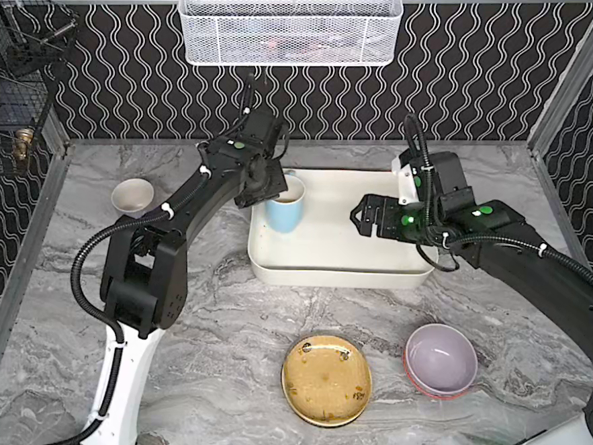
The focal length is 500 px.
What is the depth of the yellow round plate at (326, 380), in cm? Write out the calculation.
Physical span ≈ 15.2 cm
Edges: (288, 404), (365, 357)
Span in the image = √((365 - 288)² + (404 - 357)²) = 90 px
Depth = focal length · physical span / span in the image = 500 · 15.2 / 90 = 84.4 cm
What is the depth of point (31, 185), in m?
1.144
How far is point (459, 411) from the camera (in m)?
0.837
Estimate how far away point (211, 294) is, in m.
0.975
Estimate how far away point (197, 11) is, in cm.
94.9
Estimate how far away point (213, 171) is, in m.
0.702
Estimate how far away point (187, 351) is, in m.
0.905
